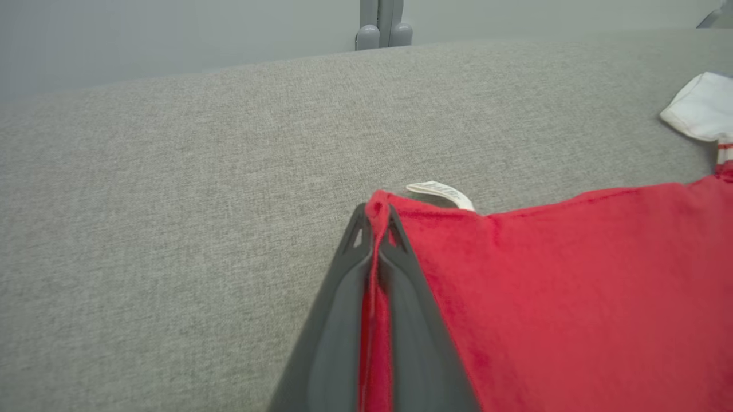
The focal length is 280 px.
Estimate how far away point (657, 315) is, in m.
0.115
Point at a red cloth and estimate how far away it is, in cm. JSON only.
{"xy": [581, 284], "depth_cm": 12.2}
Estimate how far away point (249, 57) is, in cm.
45.2
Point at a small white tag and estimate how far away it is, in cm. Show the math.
Pixel: (428, 187)
Edge pixels: (415, 183), (472, 203)
Size in pixels = √((472 − 415)² + (203 − 183)²) = 60 px
True size ≈ 3.0 cm
Depth = focal length × true size / size in pixels = 280 × 3.0 / 60 = 14.0 cm
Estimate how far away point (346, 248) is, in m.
0.082
